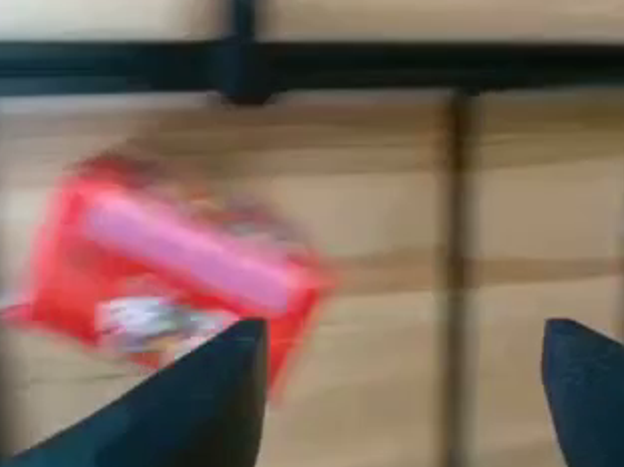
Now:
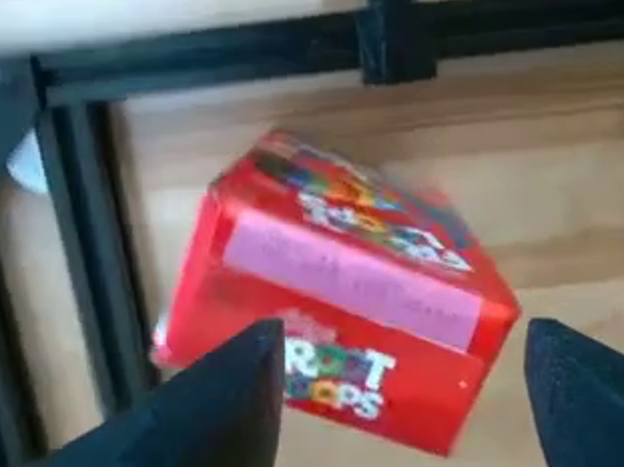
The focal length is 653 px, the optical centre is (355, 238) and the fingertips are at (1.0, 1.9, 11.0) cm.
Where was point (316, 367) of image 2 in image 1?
[158, 325]
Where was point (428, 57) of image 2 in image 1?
[272, 87]
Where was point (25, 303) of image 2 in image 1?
out of view
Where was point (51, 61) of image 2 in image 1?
out of view
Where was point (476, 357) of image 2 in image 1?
[296, 319]
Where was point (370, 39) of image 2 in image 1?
[223, 66]
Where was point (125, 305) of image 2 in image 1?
out of view
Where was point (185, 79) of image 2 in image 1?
[36, 86]
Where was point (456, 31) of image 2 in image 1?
[299, 67]
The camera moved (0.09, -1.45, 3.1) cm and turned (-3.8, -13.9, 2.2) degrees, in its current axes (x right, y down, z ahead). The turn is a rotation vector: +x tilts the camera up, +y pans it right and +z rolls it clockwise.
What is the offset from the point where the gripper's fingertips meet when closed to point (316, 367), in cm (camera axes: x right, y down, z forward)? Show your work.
Match in image 1: (158, 325)
Lens distortion: small
Corrected for the turn = (158, 325) rotated by (3.8, 13.9, -2.2) degrees = (325, 283)
Disparity in y = 283 - 367 = -84 px
Pixels from centre = 283 - 238 = 45 px
Depth = (focal length · move down - pixels from centre · move ahead) / disparity = (653 · (-1.45) - 45 · 3.1) / (-84) = (-946.85 - 139.5) / (-84) = -1086.35 / (-84) = 12.9 cm
Right of the camera = (x - centre x) · depth / focal length = (316 - 355) · 12.9 / 653 = -0.8 cm
Down from the camera = (y - centre y) · depth / focal length = (367 - 238) · 12.9 / 653 = 2.5 cm
From the fingertips = (right, down, depth) - fingertips = (-0.8, 2.5, 12.9) - (1.0, 1.9, 11.0) = (-1.8, 0.6, 1.9) cm
Between the fingers? no
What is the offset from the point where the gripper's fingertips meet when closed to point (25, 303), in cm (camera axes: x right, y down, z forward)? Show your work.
Match in image 1: out of view, so can't triangulate
Depth ≈ 26.2 cm
Right of the camera ≈ -13.4 cm
Down from the camera ≈ 2.7 cm
From the fingertips = (right, down, depth) - fingertips = (-13.4, 2.7, 26.2) - (1.0, 1.9, 11.0) = (-14.4, 0.8, 15.2) cm
Between the fingers? no
